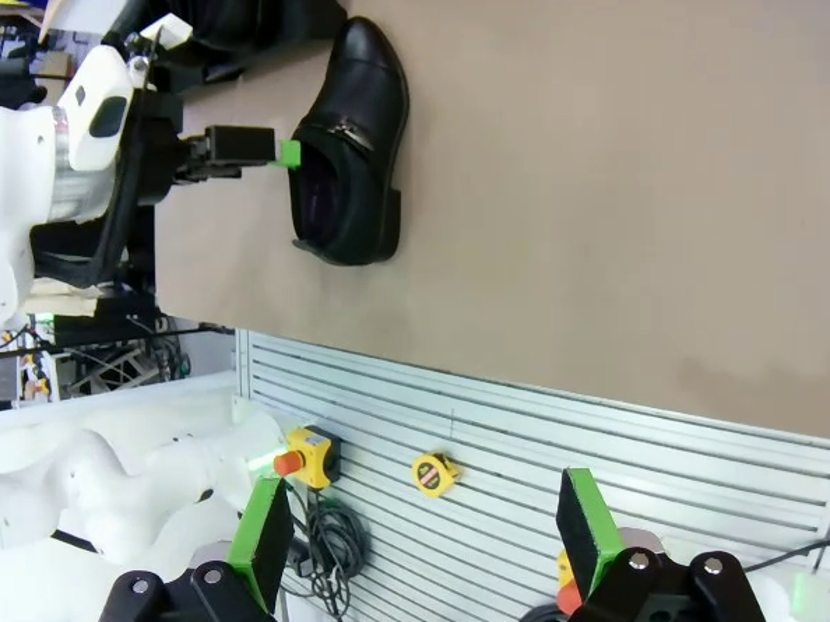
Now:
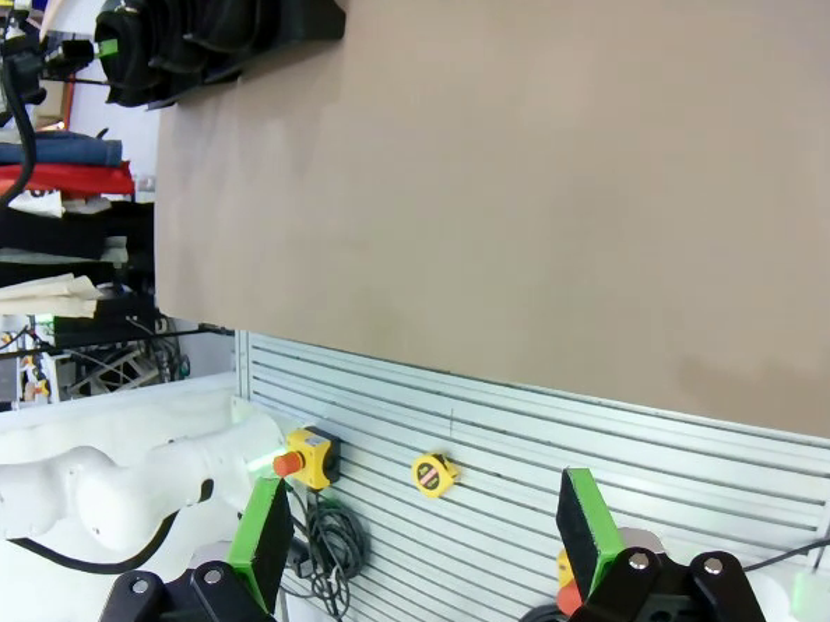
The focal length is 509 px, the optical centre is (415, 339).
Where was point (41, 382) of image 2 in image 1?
[41, 380]
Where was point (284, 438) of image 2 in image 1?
[284, 437]
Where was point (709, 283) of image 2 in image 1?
[710, 284]
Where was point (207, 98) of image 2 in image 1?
[208, 97]
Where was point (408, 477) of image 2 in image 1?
[409, 476]
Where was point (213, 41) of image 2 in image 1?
[213, 39]
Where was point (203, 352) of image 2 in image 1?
[203, 351]
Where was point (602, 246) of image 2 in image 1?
[604, 247]
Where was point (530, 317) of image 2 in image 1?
[531, 318]
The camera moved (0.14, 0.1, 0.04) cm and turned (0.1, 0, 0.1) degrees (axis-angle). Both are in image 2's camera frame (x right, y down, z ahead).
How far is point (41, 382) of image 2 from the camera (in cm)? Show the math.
Same point in image 1: (41, 380)
Lens distortion: too large to triangulate
Estimated depth ~ 256.6 cm
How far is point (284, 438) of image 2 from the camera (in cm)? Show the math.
Same point in image 1: (284, 437)
Lens distortion: small
Without the rotation = (284, 437) rotated by (-0.1, 0, -0.1) degrees = (284, 438)
Parallax in x = 284 - 284 = 0 px, too small to triangulate
Estimated depth ~ 89.1 cm
